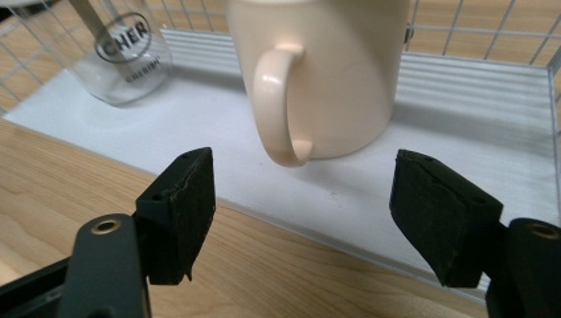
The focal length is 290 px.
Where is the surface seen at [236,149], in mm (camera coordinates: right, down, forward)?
(-28, -6, 181)

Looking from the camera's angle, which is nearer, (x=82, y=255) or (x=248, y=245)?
(x=82, y=255)

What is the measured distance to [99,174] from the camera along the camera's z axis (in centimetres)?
21.2

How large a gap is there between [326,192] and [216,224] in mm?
68

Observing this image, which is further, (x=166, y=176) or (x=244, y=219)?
(x=244, y=219)

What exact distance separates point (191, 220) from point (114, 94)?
0.586 feet

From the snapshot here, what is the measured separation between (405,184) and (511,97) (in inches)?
5.18

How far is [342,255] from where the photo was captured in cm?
14.8

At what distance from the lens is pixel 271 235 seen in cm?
16.0

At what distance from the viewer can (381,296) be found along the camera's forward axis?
5.24 inches

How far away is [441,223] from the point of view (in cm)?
7.6

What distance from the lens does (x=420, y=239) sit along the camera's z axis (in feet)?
0.28

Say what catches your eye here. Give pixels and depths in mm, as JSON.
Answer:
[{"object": "cream mug", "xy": [324, 73], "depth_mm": 116}]

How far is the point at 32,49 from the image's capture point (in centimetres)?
35.8

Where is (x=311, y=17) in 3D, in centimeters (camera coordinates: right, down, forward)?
(1.1, -4.9, 10.0)

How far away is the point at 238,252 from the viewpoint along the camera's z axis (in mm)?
157

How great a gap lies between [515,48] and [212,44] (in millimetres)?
243

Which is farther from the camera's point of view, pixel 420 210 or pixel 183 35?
pixel 183 35
